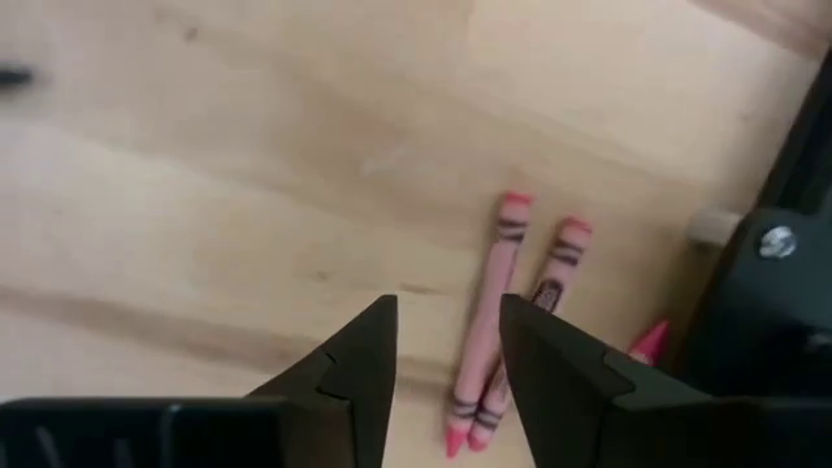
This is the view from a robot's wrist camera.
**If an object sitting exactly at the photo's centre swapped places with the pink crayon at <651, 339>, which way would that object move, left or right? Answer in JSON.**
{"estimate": "right"}

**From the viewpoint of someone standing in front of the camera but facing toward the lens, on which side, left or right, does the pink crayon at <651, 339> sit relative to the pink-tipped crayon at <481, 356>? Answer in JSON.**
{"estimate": "left"}

